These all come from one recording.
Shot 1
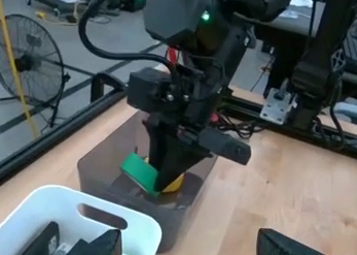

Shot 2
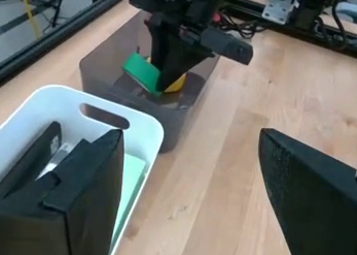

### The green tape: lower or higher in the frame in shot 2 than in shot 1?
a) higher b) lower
a

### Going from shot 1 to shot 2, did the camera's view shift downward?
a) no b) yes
b

